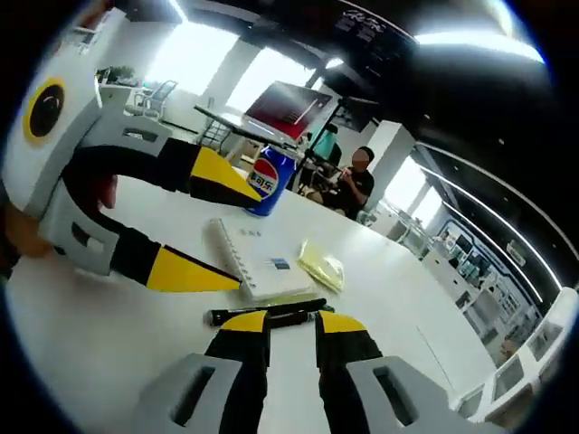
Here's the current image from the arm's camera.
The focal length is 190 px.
**Work out how much farther the red screen at (x=289, y=108) lies from the camera than the blue cola can at (x=267, y=181) does.**
34.0 centimeters

**Figure out the depth difference between the spot at (x=424, y=246) and the closer white desk at (x=398, y=316)**
189.7 centimeters

**How much larger is the depth of the person at (x=357, y=181) than that of the spot at (x=193, y=270)?**
185.8 centimeters

**What depth does the camera see the white notebook at (x=253, y=258) at?**
19.2 centimeters

**Less than 16 centimeters from the camera: is that where the spot at (x=133, y=229) is? (yes/no)**
yes

**Work out whether the spot at (x=337, y=231) or the spot at (x=197, y=183) is the more distant one.**
the spot at (x=337, y=231)

**Find the distance between the spot at (x=238, y=304) and the camera.**
16.0 centimeters

